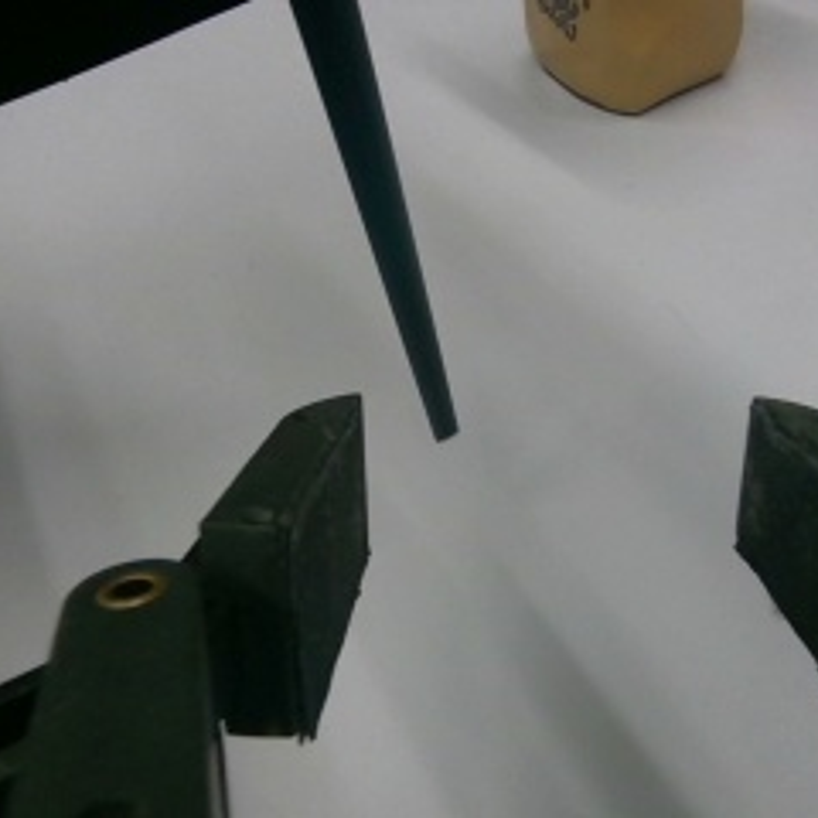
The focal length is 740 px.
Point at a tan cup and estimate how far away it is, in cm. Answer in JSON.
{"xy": [628, 52], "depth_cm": 24.7}
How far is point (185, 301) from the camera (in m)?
0.242
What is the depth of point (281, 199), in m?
0.269
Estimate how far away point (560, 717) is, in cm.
14.5
